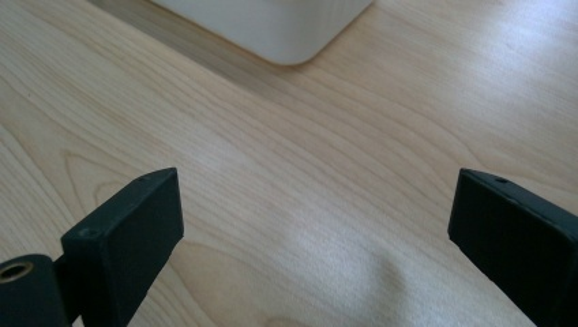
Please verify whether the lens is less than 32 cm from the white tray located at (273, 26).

Yes

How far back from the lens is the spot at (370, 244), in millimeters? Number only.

128

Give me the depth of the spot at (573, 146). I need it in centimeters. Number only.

15.6

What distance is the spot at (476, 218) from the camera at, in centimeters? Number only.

8.1

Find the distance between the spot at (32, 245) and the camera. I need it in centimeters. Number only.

12.5

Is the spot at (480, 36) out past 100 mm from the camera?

Yes

